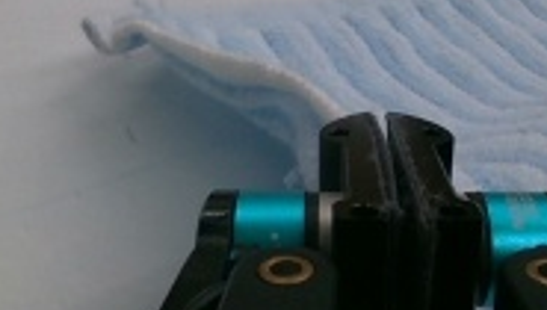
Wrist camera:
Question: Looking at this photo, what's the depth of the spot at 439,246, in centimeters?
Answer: 7.6 cm.

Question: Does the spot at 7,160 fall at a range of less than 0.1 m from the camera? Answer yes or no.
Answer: No.

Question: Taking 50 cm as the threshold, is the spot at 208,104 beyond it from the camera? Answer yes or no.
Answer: No.

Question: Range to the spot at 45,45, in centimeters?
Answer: 19.6 cm.

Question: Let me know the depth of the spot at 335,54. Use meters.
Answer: 0.217 m.

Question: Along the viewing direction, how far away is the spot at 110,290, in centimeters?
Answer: 14.9 cm.

